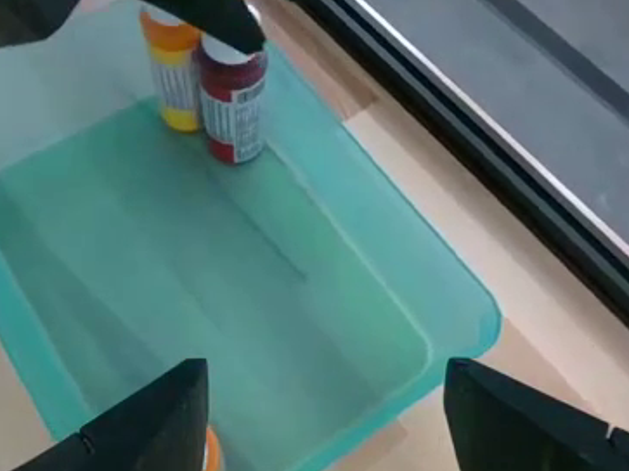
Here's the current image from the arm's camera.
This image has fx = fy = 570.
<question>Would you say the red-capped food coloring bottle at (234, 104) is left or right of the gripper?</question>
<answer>left</answer>
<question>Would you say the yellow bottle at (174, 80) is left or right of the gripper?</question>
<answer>left</answer>
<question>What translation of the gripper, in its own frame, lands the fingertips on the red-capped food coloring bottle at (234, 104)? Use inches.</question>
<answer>left: 1.5 in, up: 1.8 in and forward: 8.1 in</answer>
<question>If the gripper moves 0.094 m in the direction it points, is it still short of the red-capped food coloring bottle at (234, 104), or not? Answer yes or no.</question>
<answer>yes</answer>
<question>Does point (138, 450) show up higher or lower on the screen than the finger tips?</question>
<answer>lower</answer>
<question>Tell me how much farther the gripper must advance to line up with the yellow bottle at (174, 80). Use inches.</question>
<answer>8.8 in</answer>
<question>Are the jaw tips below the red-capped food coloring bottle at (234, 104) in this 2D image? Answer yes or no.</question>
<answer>yes</answer>
